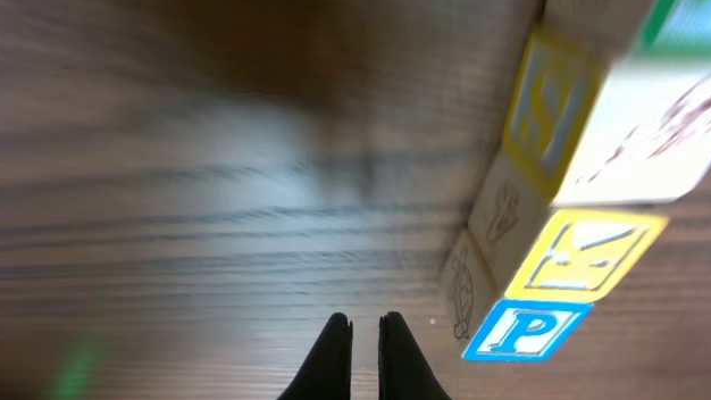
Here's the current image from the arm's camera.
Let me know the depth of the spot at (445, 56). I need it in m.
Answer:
It's roughly 0.090 meters from the lens.
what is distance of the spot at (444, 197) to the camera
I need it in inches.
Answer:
Maybe 4.5 inches.
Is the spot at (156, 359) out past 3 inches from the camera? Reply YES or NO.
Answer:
YES
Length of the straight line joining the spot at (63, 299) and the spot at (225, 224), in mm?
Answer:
Approximately 70 millimeters.
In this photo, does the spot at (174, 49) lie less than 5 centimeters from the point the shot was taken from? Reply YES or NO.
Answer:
NO
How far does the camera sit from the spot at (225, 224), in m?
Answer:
Around 0.115 meters.
